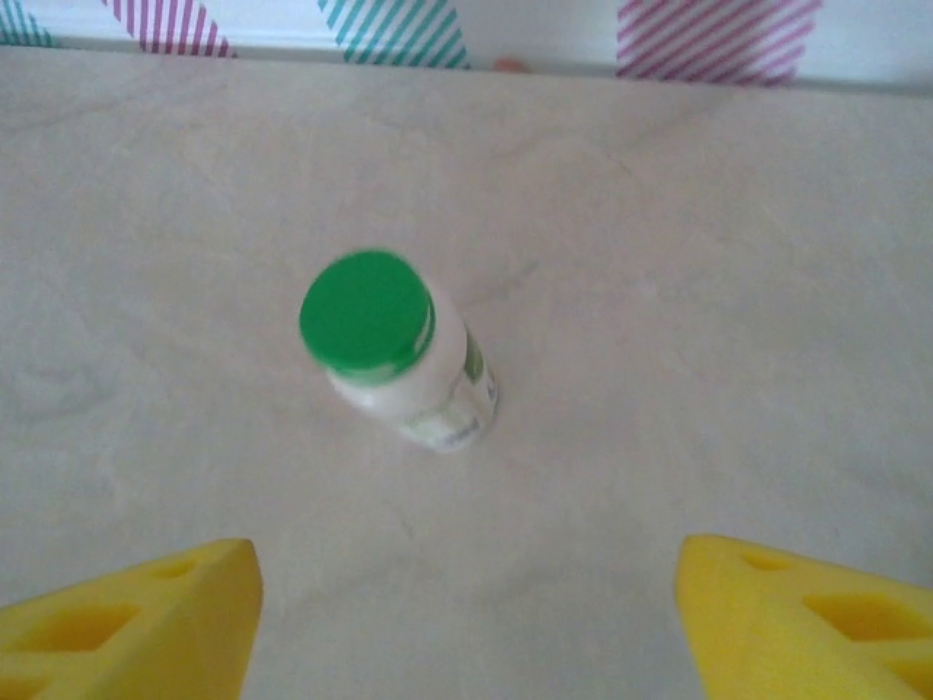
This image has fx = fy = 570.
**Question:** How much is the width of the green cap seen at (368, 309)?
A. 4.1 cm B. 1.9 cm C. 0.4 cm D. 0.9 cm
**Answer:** A

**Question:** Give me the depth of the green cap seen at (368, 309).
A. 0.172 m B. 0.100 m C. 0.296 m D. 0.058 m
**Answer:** A

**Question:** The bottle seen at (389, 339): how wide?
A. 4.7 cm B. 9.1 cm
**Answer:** A

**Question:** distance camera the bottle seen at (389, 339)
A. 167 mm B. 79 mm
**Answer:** A

